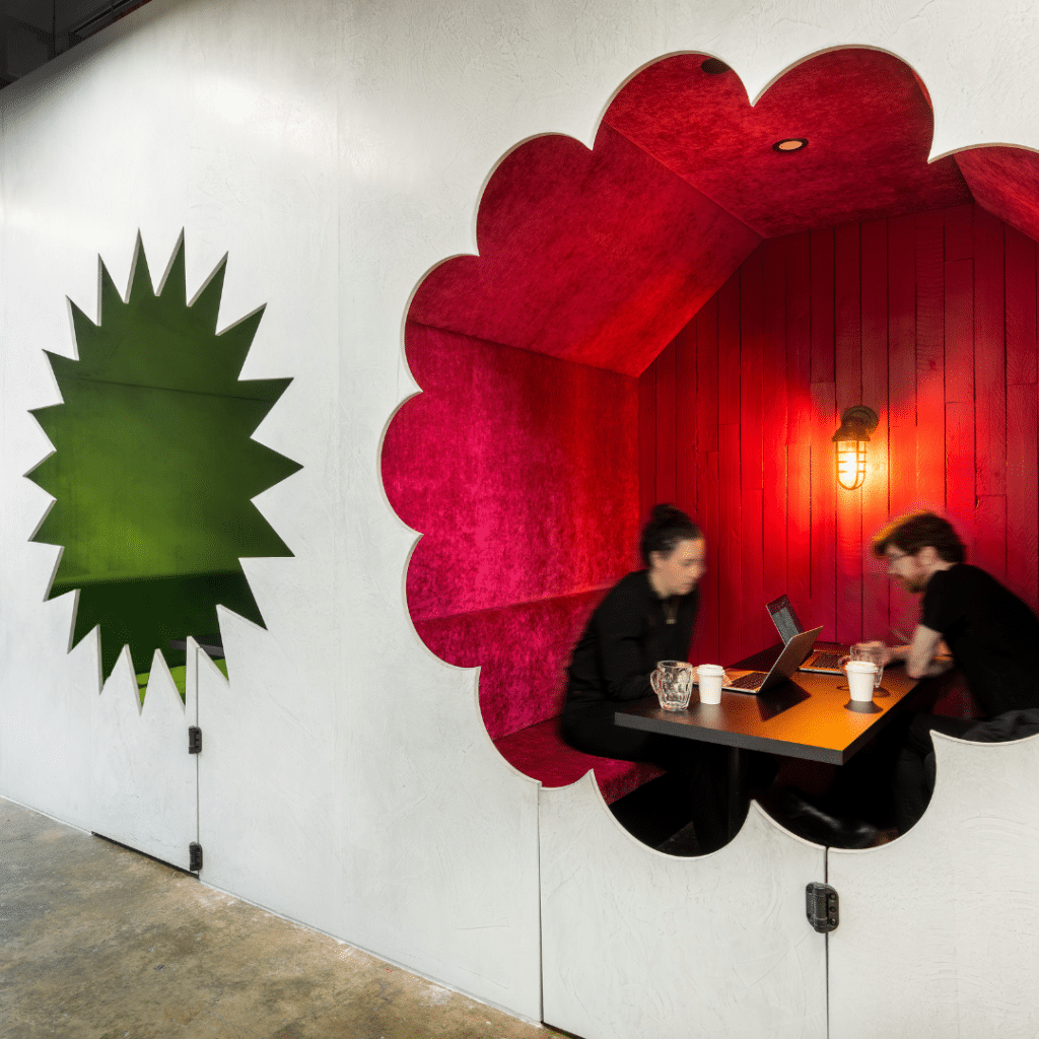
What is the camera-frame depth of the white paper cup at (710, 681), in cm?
261.5
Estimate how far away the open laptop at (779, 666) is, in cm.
288.3
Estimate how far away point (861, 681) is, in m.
2.643
